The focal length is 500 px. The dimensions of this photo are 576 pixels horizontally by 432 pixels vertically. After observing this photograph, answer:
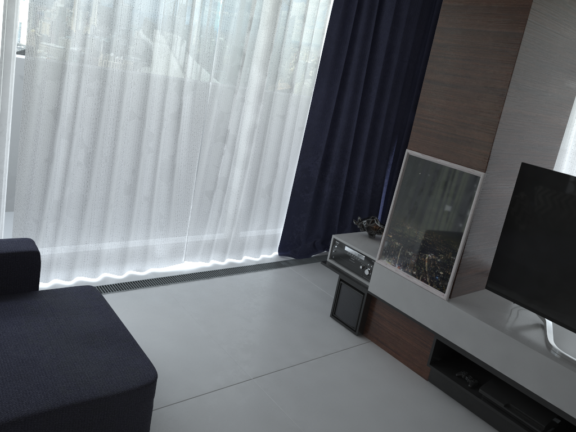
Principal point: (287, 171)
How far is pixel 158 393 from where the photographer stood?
226 centimetres

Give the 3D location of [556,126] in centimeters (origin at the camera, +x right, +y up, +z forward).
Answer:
(155, 26, 287)

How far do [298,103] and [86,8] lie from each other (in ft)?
5.45

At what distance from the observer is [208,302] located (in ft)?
10.3

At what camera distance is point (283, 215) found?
13.5 ft

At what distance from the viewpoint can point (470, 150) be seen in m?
2.57

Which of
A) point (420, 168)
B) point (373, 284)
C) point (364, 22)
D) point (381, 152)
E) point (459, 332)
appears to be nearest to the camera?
point (459, 332)

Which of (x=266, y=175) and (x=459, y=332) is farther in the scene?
(x=266, y=175)

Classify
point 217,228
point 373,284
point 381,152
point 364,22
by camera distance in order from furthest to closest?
1. point 381,152
2. point 364,22
3. point 217,228
4. point 373,284

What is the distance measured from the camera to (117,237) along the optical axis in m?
3.21

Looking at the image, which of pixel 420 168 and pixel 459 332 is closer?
pixel 459 332

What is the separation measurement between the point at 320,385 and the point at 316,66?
2.29 metres

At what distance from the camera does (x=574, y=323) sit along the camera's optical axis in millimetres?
2323

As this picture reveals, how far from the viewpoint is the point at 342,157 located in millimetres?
4254

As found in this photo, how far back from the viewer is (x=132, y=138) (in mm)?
3078

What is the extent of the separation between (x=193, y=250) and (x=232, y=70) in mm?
1315

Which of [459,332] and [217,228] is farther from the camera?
[217,228]

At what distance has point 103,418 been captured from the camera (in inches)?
70.4

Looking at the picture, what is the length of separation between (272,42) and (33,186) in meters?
1.78

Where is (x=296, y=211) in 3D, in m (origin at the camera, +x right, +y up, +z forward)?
(0.07, -0.33, 4.12)

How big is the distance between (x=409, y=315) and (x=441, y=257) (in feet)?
1.30

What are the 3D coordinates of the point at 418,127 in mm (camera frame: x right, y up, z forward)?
(739, 248, 2820)

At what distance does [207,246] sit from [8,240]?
153 centimetres
